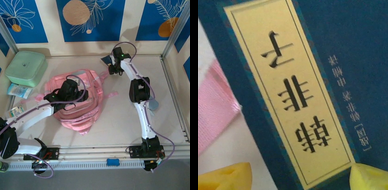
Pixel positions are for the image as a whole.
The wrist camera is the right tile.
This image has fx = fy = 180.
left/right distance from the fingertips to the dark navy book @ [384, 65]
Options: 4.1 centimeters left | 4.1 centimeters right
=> 4.1 centimeters right
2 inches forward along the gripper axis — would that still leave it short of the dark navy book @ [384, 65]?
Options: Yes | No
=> No
